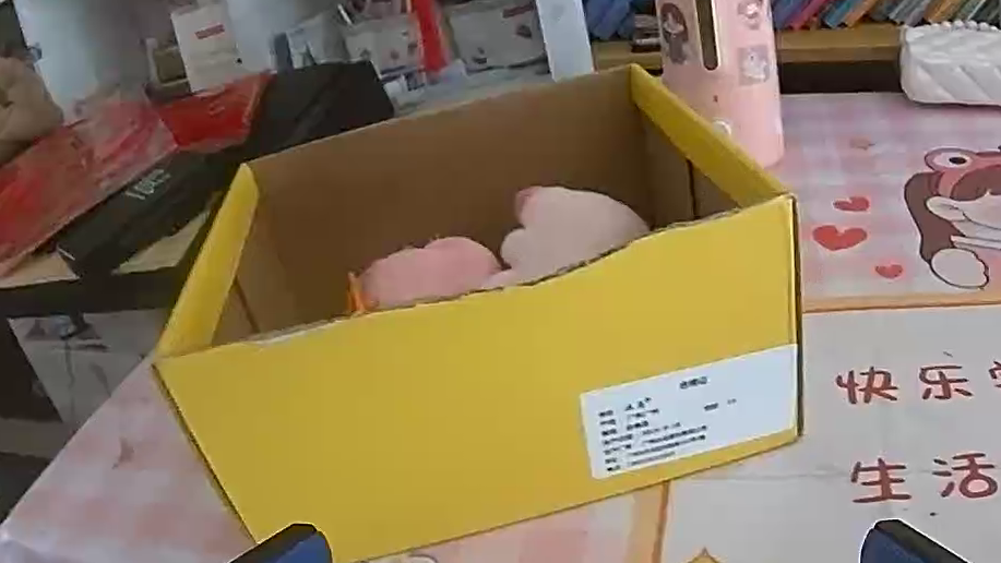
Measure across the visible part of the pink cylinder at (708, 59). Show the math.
Actual span ≈ 8.2 cm
Edge pixels: (663, 64), (776, 52)
Span in the image = √((776 - 663)² + (64 - 52)²) = 114 px
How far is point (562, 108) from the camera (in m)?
0.46
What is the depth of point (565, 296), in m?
0.28
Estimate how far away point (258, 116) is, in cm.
77.1
